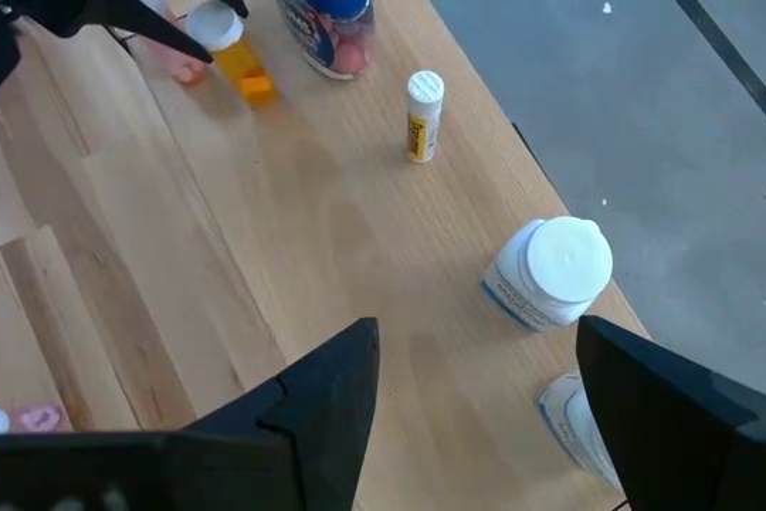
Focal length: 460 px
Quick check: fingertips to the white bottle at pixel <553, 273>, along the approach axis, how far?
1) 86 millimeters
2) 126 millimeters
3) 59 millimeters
1

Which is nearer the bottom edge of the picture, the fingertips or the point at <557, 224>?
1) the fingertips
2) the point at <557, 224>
1

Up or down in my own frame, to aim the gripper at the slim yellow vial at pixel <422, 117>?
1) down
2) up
2

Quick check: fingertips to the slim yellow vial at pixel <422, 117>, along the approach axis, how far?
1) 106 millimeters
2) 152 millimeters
2

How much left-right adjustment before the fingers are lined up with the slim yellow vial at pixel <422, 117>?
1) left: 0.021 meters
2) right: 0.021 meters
1

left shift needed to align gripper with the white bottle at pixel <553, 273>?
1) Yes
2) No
2

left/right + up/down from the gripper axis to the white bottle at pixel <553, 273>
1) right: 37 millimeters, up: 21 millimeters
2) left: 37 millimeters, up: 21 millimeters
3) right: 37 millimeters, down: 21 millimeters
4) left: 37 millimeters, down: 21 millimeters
3

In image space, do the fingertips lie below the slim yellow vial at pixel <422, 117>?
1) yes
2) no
1

